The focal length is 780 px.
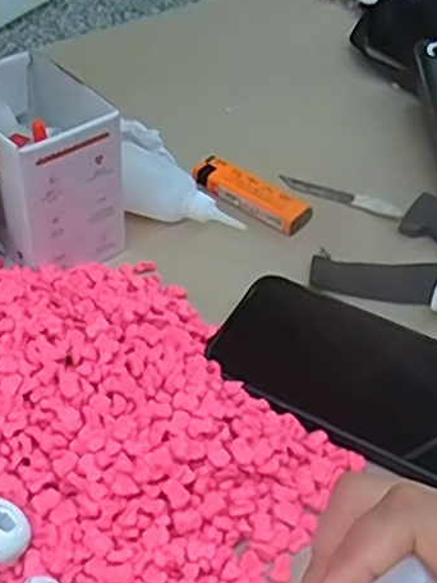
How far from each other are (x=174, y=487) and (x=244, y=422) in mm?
48

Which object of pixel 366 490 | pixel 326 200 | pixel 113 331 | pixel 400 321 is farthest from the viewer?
pixel 326 200

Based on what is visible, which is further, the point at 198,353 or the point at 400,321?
the point at 400,321

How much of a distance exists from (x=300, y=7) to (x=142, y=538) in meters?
0.527

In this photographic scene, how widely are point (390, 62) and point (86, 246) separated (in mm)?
324

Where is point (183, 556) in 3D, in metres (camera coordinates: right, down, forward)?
(-0.015, 0.108, 0.325)

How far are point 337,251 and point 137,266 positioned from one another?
119 mm

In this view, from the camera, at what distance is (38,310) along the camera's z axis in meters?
0.376

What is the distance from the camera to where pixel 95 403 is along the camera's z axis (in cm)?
34.6

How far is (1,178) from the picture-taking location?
404mm

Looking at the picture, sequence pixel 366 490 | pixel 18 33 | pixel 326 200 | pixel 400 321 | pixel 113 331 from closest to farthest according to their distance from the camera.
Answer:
pixel 366 490 < pixel 113 331 < pixel 400 321 < pixel 326 200 < pixel 18 33

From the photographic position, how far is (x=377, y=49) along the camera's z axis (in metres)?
0.642

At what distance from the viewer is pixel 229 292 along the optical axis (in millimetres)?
446

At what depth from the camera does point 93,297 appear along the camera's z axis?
1.281 ft

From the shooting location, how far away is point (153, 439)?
1.114ft

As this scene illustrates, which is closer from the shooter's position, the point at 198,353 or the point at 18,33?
the point at 198,353

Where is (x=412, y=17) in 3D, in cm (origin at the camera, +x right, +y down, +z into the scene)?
(15.2, -21.8, 63.2)

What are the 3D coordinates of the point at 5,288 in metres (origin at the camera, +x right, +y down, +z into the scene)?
(-0.109, -0.002, 0.393)

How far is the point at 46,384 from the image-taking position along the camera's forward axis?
35.0cm

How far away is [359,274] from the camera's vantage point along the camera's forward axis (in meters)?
0.461

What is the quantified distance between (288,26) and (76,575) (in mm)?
512

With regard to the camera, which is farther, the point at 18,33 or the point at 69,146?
the point at 18,33

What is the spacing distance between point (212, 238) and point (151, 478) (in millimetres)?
190
